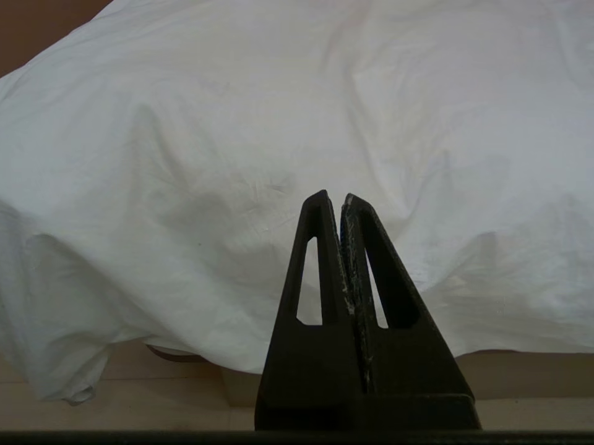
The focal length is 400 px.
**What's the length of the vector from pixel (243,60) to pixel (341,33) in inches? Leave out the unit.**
7.0

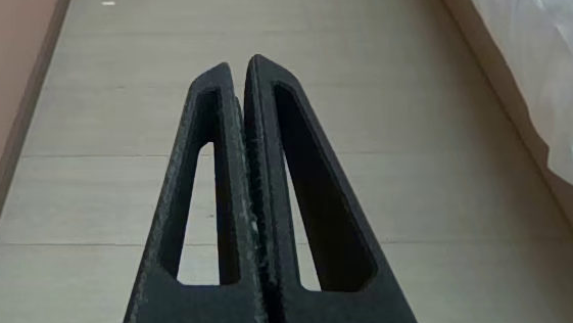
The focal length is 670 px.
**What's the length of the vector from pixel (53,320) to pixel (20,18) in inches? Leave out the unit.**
21.7

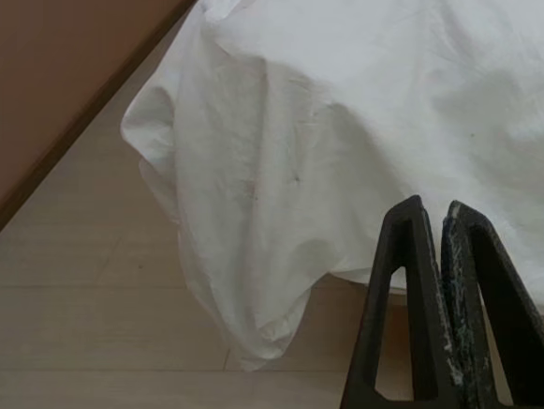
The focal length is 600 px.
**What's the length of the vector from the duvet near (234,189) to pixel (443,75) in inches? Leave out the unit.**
8.4

